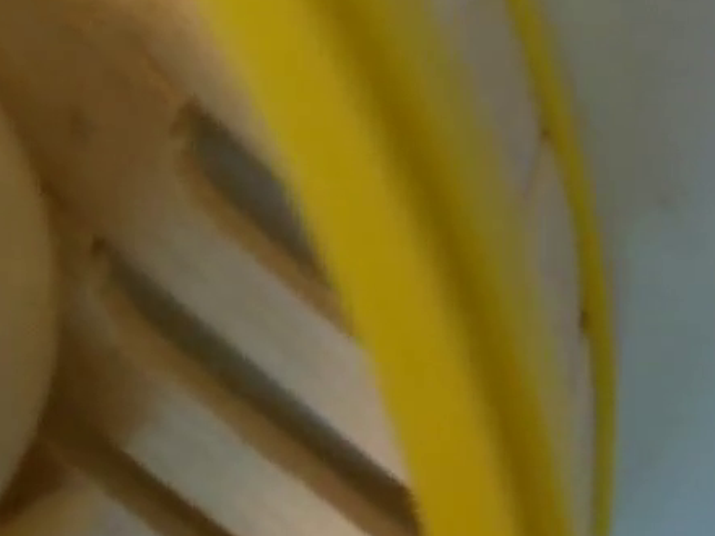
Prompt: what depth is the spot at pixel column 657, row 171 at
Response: The depth is 139 millimetres.

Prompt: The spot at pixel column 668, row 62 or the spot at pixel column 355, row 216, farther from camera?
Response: The spot at pixel column 668, row 62, I'd say.

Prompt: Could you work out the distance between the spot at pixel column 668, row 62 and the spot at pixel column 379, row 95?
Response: That's roughly 69 millimetres.

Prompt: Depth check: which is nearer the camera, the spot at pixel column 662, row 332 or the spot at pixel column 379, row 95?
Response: Closer: the spot at pixel column 379, row 95

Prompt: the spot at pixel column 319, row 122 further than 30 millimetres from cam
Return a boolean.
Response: true

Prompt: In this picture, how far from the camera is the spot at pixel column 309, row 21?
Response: Depth: 71 millimetres.

